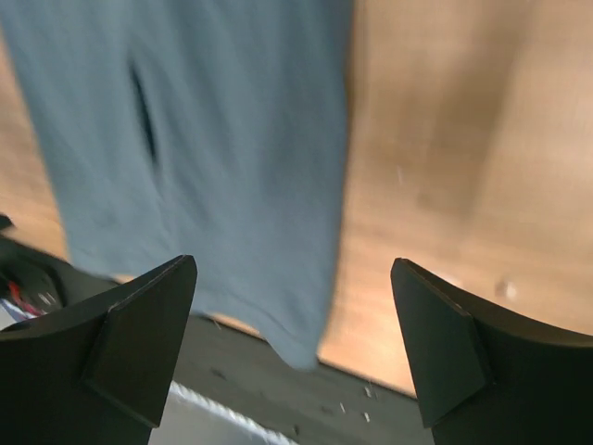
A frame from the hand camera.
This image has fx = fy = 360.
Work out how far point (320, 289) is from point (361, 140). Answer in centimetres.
9.7 cm.
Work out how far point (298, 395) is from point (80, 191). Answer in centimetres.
23.5 cm.
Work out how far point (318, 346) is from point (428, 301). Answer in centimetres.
13.8 cm.
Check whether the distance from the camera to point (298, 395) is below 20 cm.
No.
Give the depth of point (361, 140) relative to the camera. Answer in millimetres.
170 mm.
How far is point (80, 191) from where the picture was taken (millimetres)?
284 mm.
